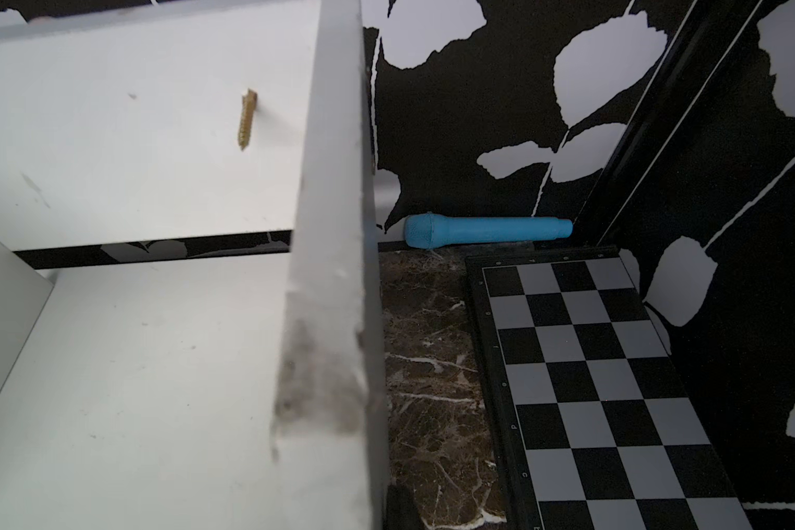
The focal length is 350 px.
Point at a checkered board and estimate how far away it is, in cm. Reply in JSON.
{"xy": [631, 528], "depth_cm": 28.8}
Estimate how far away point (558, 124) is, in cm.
38.3
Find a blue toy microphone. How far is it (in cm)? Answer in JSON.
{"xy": [429, 230], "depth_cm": 47.7}
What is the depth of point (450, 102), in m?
0.365
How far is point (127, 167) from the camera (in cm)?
13.2
